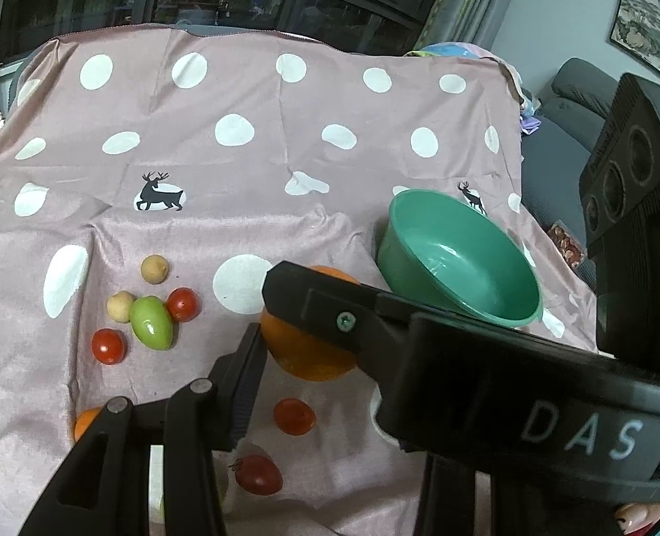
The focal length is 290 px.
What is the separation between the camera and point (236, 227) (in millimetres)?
281

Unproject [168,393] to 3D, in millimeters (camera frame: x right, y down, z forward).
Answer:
(-116, 93, 176)

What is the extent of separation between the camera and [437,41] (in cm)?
90.8

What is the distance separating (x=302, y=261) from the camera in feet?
0.999

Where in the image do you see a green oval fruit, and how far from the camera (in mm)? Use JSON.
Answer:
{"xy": [152, 323], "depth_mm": 183}

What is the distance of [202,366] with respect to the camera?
0.661ft

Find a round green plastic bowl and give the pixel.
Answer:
[513, 322]

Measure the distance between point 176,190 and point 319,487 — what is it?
352 mm

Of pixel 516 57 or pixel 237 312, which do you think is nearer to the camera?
pixel 237 312

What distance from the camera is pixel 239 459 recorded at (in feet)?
0.529

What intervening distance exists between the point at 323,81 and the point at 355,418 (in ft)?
1.905

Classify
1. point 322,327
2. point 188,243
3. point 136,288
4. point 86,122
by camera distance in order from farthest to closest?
1. point 86,122
2. point 188,243
3. point 136,288
4. point 322,327

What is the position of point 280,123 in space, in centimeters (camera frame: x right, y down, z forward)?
(-8.5, -25.1, 46.1)

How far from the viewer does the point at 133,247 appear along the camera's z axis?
23.4 centimetres

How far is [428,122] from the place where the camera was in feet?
1.858

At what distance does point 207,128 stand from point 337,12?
44.70 inches

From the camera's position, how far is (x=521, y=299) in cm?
30.1

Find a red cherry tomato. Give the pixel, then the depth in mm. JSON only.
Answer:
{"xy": [183, 304], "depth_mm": 210}

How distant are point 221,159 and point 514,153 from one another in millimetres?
690
